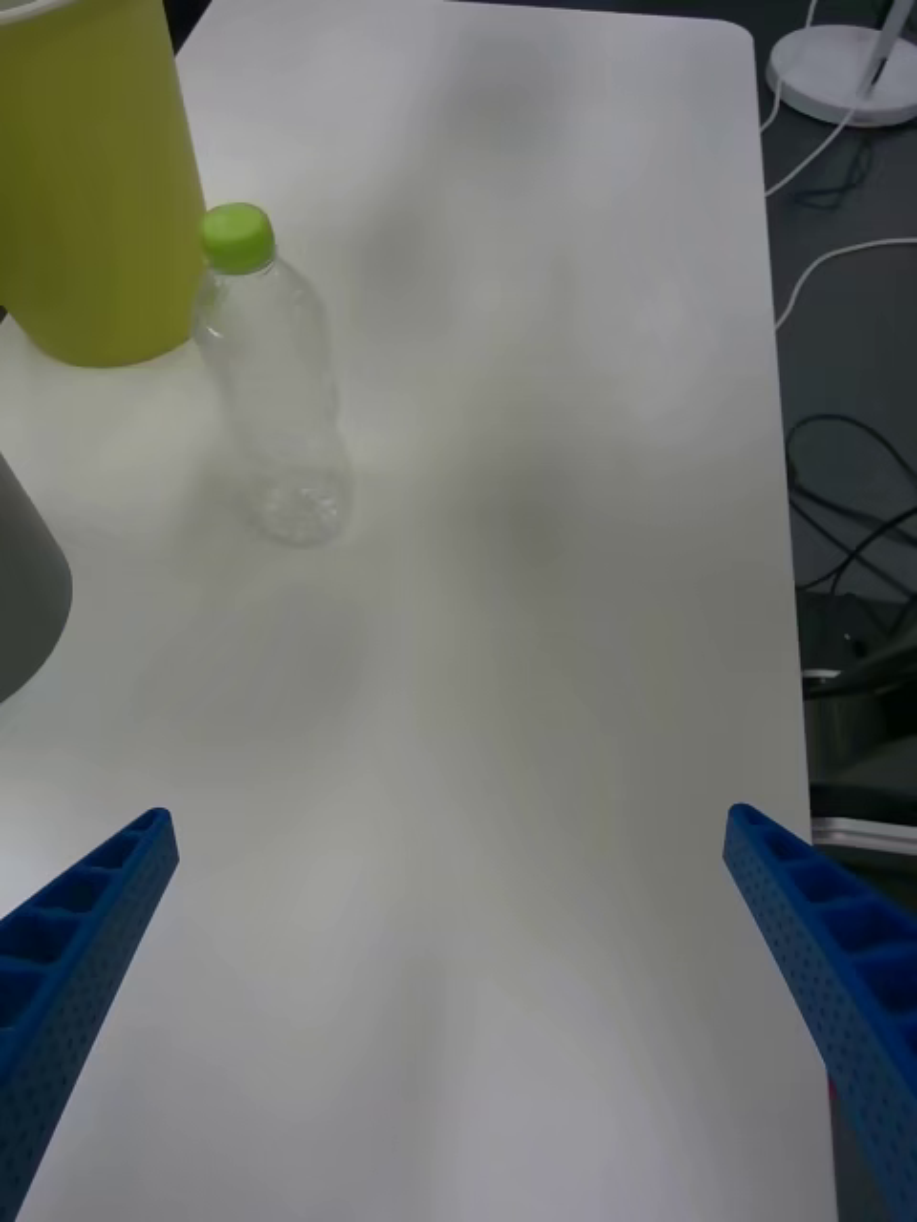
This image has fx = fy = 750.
Operator: Need to know the nearer one: the plastic bottle or the green bin. Answer in a sentence.
Robot: The plastic bottle sits closer.
Operator: Determine the physical width of the plastic bottle. Round it. Tell me briefly.
Robot: Maybe 0.06 m.
